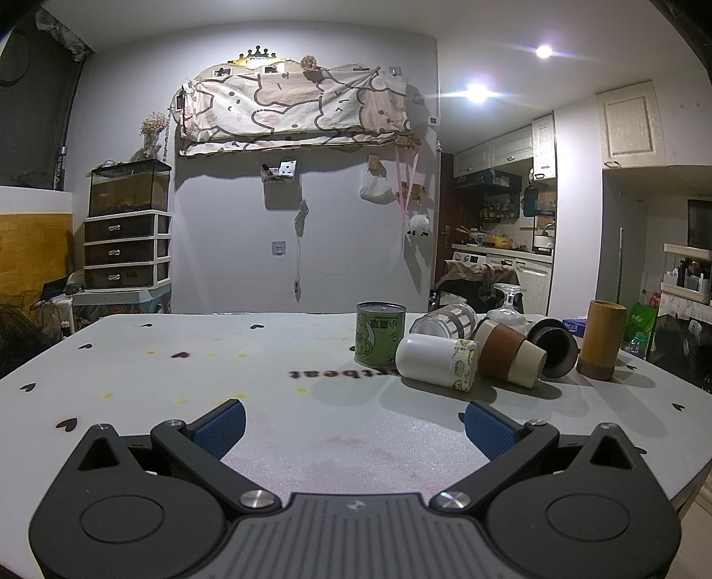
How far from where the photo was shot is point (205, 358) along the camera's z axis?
0.47 meters

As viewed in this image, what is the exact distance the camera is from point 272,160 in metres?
1.18

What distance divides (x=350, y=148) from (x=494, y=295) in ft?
3.01

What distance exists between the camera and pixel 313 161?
1214mm

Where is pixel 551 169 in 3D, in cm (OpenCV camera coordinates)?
(134.9, -106.9, 180.5)

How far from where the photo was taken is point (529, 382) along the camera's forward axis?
15.30 inches

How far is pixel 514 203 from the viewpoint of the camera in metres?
2.89

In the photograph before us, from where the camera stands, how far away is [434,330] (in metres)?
0.48

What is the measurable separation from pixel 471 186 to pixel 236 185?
2.61 m

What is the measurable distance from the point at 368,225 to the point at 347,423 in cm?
112.2

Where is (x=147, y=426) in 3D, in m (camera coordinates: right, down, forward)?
(-0.211, 0.103, 0.279)

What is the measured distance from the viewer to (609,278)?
4.982 feet

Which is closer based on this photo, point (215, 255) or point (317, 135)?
point (317, 135)

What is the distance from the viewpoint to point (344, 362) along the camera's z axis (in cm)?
48.8

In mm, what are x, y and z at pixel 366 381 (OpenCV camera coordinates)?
(14, 73, 425)

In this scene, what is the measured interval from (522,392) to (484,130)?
2.77 meters

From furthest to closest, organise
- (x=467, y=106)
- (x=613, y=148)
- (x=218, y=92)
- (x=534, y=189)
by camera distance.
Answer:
1. (x=534, y=189)
2. (x=467, y=106)
3. (x=613, y=148)
4. (x=218, y=92)

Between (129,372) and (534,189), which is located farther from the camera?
(534,189)

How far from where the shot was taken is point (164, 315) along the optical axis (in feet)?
2.27

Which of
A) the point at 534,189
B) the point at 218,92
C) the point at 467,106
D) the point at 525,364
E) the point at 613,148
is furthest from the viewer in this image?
the point at 534,189

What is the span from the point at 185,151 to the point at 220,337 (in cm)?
98.1

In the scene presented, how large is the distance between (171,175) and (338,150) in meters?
0.70

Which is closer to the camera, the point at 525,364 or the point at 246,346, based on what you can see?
the point at 525,364
